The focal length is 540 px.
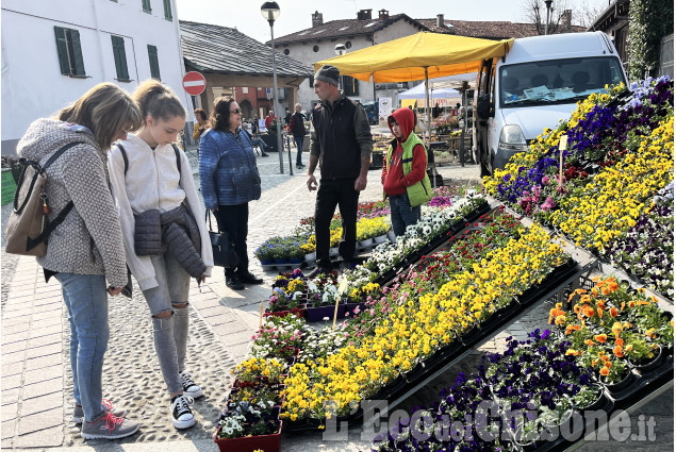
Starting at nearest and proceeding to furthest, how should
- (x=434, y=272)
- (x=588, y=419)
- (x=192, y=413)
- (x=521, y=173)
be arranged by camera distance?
(x=588, y=419)
(x=192, y=413)
(x=434, y=272)
(x=521, y=173)

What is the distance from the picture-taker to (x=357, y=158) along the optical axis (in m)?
5.32

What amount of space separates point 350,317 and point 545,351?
2172mm

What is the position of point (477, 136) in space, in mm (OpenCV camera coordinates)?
(2869, -1840, 11070)

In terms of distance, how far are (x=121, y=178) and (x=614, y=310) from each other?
8.61ft

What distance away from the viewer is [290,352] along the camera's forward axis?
147 inches

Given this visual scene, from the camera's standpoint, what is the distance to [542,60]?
8.84 m

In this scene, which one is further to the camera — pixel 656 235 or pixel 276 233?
pixel 276 233

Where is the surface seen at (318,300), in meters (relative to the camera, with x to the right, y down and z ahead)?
(-0.17, 0.66, 4.76)

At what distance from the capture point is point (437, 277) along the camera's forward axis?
397cm

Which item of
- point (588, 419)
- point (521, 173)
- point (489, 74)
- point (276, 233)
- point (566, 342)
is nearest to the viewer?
point (588, 419)

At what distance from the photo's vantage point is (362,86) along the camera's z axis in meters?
51.2

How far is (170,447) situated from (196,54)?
2645 centimetres

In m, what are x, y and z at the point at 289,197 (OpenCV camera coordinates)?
(-1.06, -0.62, 11.62)

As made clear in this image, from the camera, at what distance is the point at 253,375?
3346 mm

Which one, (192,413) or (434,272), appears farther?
(434,272)

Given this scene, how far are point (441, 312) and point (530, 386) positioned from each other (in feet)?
2.43

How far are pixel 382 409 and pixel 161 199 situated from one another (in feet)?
5.76

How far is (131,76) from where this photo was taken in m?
21.7

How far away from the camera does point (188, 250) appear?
10.6 feet

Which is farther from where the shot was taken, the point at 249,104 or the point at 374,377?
the point at 249,104

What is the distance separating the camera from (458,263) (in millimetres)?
4055

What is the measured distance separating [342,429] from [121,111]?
6.82ft
